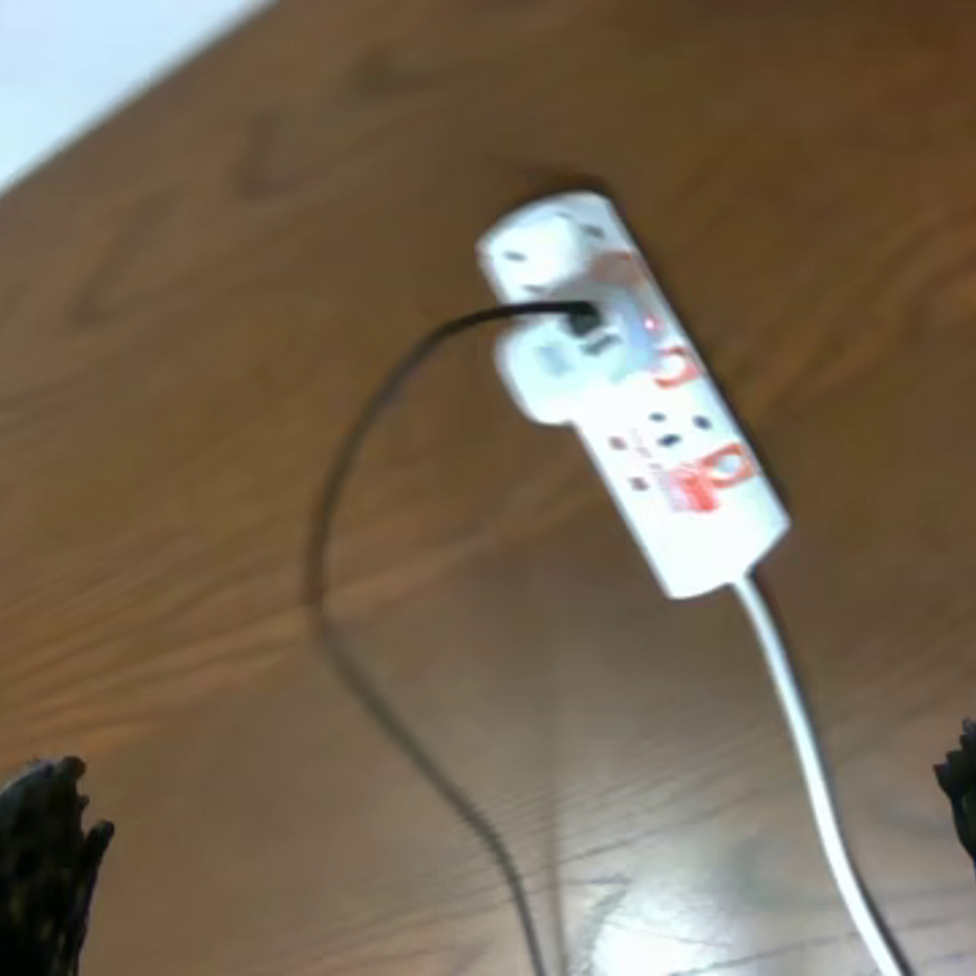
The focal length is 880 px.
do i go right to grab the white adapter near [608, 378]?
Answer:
yes
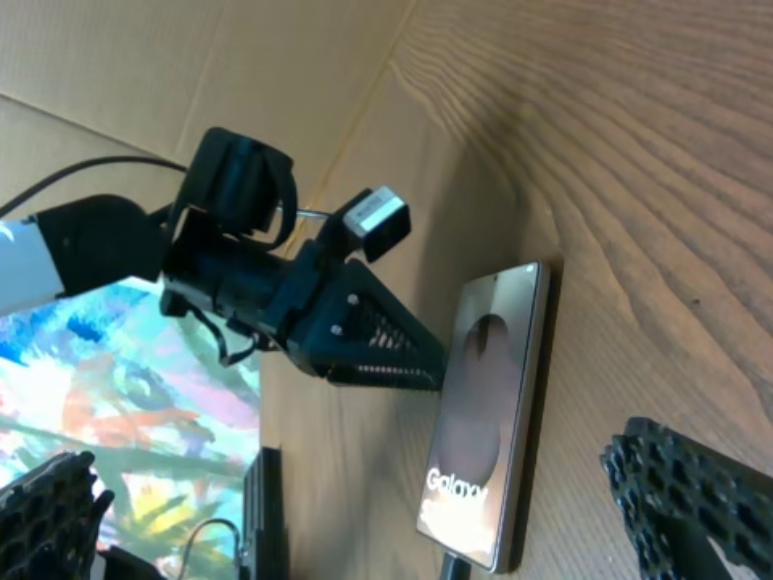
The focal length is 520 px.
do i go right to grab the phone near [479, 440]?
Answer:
yes
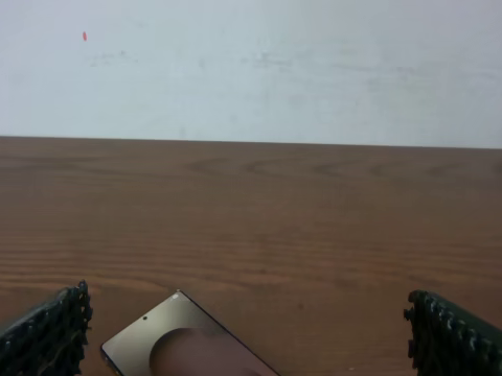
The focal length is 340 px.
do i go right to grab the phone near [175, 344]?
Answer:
no
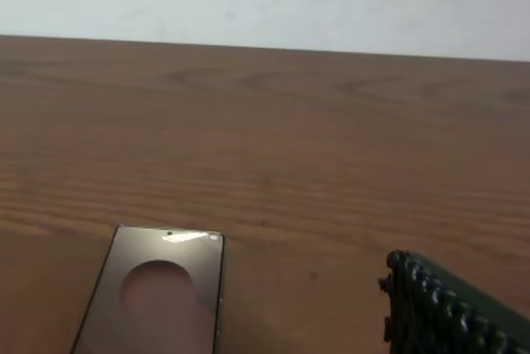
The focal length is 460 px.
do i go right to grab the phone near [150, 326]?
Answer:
no
